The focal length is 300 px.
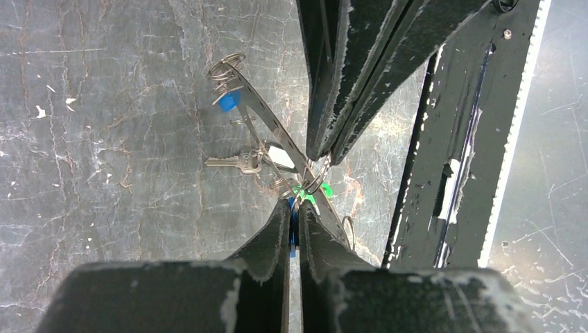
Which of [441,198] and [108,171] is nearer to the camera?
[108,171]

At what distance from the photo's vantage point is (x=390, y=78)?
84mm

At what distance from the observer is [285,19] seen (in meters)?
0.295

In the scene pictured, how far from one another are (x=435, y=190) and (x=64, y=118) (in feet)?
1.229

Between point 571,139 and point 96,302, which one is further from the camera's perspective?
point 571,139

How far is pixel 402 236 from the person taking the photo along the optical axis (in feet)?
1.090

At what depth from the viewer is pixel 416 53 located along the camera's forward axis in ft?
0.255

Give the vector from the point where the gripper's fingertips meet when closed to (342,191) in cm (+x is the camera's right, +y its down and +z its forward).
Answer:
(4.8, 0.7, 16.7)

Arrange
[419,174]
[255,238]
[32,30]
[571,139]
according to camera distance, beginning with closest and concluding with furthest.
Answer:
[255,238]
[32,30]
[419,174]
[571,139]

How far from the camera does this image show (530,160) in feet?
1.178

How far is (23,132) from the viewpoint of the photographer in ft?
0.837

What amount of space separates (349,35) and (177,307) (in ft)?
0.225

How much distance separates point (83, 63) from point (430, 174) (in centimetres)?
35.9

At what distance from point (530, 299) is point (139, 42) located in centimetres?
52.4

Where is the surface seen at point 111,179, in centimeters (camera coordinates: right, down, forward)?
(-17.0, 1.1, 27.1)

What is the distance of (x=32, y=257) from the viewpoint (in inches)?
10.29

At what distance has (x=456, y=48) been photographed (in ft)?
1.094

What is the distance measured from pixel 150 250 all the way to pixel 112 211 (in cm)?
5.0

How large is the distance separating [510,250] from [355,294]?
1.386ft

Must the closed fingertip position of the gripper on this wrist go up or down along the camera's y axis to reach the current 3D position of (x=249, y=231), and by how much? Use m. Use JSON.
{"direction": "down", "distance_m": 0.045}

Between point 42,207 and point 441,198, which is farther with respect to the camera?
point 441,198

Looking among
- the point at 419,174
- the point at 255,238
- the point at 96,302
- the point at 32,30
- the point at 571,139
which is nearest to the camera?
the point at 96,302

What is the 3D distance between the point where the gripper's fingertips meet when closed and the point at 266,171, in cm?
15.3

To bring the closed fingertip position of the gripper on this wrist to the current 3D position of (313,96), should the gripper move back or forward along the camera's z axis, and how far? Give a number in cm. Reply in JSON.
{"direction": "back", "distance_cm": 3.5}

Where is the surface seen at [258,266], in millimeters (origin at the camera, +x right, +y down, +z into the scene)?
(-10, 24, 74)

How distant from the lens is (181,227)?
285mm

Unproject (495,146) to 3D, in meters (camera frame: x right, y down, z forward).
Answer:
(0.230, -0.025, 0.348)
